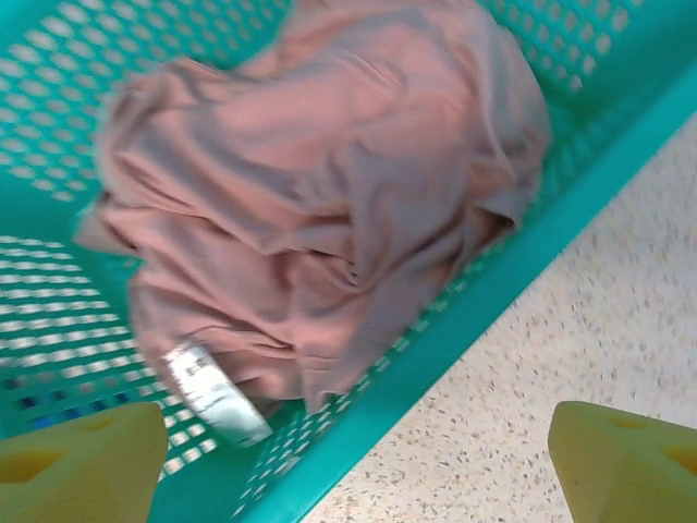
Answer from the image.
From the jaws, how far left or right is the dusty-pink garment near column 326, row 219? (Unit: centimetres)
1.4cm left
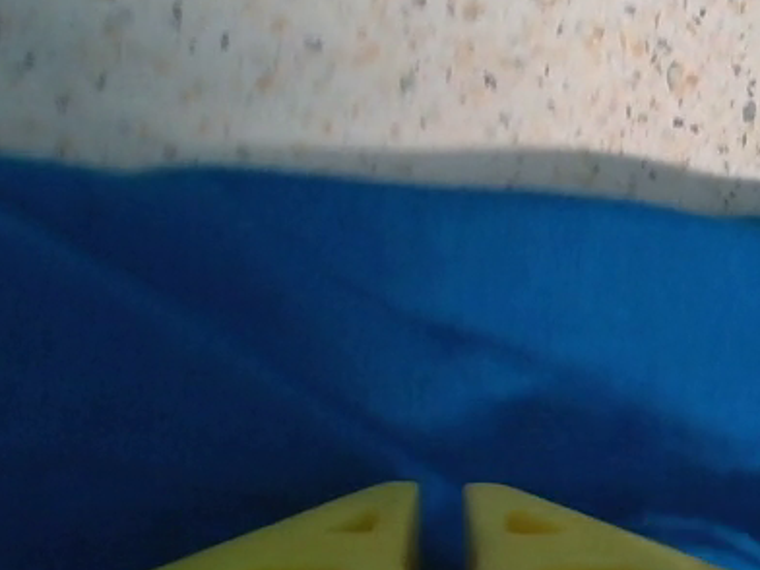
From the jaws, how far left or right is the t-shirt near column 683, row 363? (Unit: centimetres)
4.8cm right
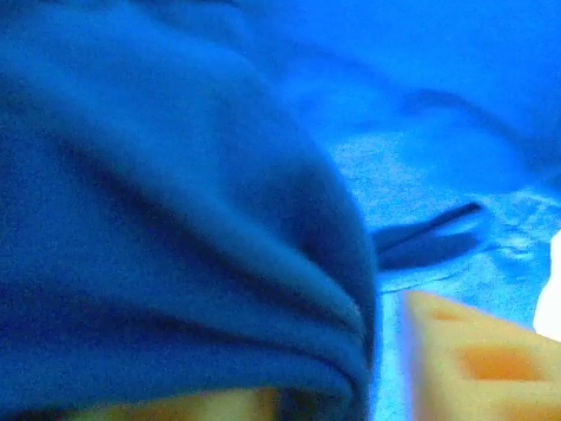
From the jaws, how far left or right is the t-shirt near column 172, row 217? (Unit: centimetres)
2.7cm left
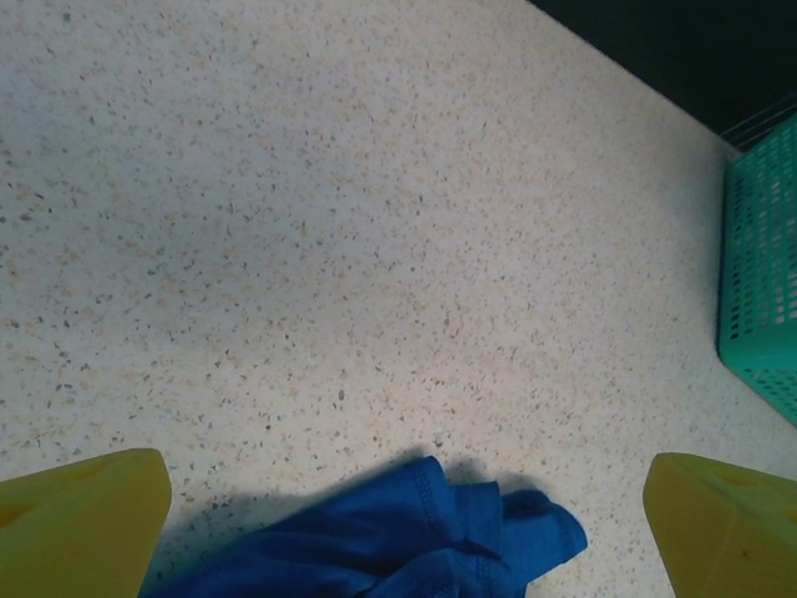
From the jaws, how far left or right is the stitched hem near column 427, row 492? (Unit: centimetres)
1.2cm right
